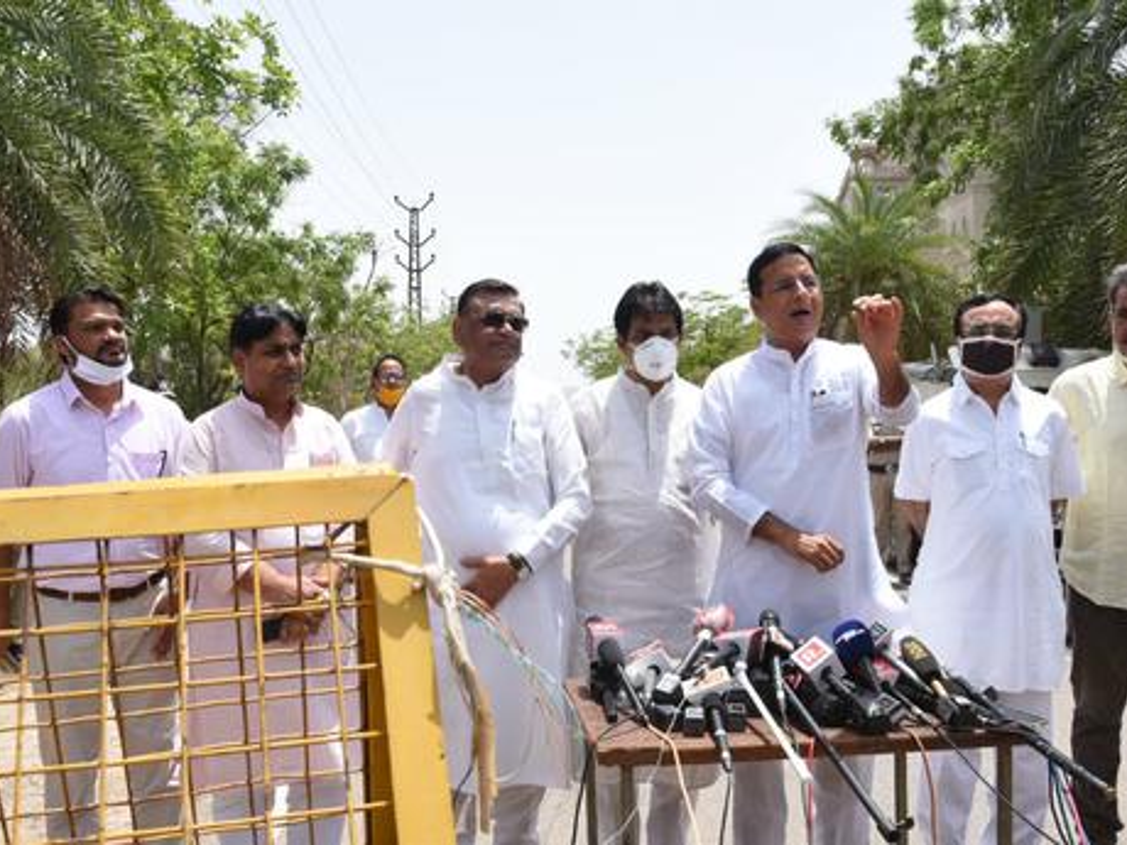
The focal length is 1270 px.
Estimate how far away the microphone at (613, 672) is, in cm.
303.1
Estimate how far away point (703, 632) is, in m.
3.053
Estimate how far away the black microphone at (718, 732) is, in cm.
267.6
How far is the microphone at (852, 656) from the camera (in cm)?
294.3
